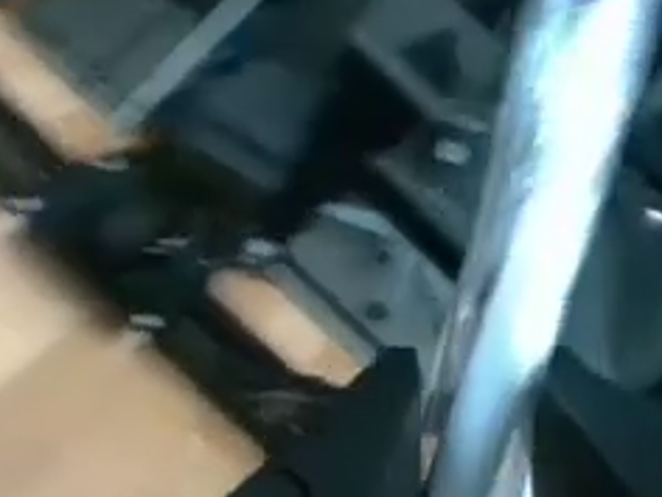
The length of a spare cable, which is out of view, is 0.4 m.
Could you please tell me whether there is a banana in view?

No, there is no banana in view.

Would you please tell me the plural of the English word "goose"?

Geese

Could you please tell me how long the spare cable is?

0.4 m

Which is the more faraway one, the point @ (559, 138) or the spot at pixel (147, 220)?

spot at pixel (147, 220)

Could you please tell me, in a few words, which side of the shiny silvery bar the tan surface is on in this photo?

To its left

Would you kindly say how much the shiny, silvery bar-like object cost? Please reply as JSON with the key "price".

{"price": "can't tell from the photo"}

